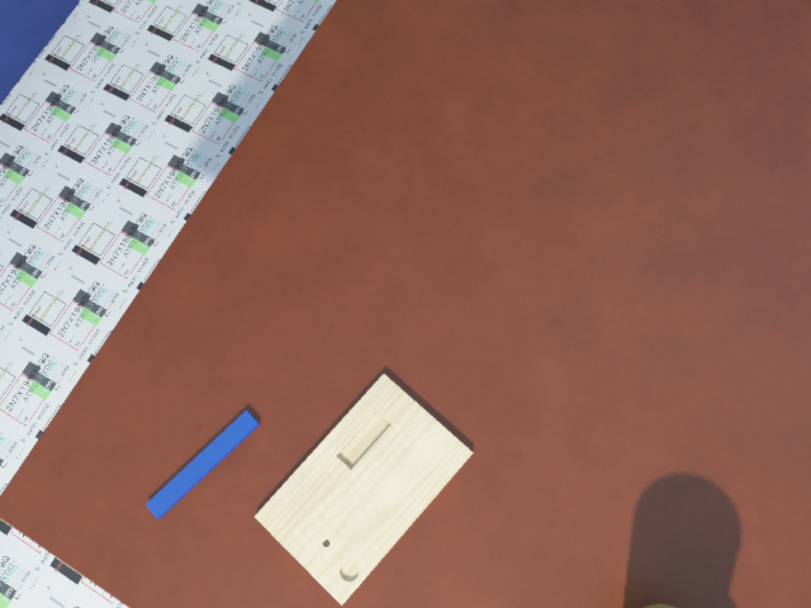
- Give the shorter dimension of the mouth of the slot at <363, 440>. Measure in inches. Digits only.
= 0.7
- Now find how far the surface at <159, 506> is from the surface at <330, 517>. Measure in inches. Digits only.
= 6.1
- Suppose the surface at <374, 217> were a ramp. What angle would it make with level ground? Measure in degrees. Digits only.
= 0
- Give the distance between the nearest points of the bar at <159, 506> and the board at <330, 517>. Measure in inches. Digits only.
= 2.2
